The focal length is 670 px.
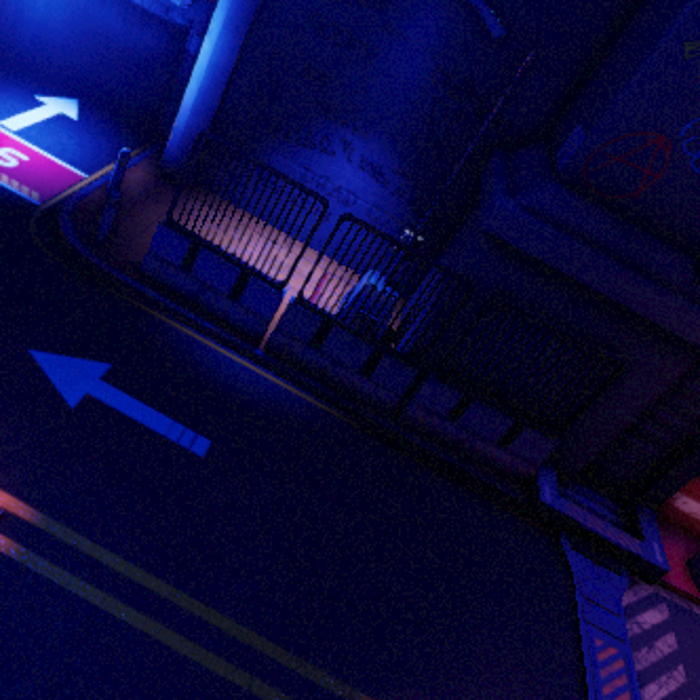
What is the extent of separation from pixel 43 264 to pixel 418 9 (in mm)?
8270

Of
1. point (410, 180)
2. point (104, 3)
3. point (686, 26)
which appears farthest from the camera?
point (104, 3)

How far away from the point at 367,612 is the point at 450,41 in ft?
33.1

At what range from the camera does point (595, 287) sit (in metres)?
10.9

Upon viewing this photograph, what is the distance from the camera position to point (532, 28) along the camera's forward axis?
40.9ft

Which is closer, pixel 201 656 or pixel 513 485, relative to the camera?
pixel 201 656

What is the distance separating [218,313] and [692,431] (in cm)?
856

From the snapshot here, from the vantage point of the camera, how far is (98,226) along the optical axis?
451 inches

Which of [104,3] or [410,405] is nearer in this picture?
[410,405]

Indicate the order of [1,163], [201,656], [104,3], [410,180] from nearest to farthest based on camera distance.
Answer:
[201,656]
[1,163]
[410,180]
[104,3]

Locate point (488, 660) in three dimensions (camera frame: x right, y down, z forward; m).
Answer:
(1.75, 4.10, 9.39)

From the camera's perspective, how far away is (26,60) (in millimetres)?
16123

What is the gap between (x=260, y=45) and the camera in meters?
13.3

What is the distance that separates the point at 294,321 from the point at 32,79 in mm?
10063

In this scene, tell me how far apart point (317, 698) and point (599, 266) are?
7.28 metres

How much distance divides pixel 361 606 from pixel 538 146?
8.70m

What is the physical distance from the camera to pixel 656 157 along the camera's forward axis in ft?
34.4

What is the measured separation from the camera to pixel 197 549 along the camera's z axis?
8323 mm

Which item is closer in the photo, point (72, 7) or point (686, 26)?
point (686, 26)

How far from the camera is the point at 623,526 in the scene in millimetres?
13027

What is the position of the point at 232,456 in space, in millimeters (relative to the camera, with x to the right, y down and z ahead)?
(-1760, 1536, 9752)

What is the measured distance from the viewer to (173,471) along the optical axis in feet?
29.6

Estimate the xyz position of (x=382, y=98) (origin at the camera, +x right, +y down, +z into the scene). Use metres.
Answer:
(0.57, -5.06, 13.47)
